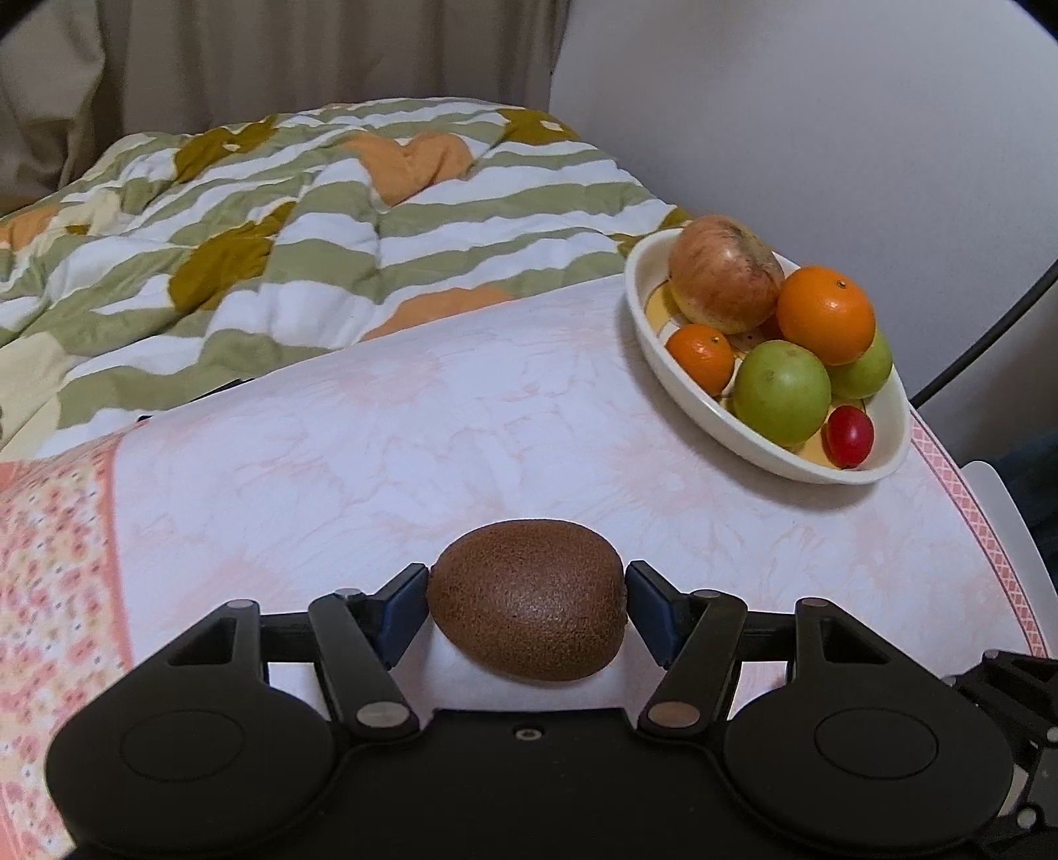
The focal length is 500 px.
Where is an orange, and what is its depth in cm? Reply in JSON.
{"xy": [820, 311], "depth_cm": 20.8}
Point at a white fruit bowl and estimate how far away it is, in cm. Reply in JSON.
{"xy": [648, 260], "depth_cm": 26.8}
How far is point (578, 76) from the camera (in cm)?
93.5
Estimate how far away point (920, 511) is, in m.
0.244
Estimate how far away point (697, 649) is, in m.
0.081
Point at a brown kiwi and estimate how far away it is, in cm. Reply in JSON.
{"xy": [527, 595], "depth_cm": 13.5}
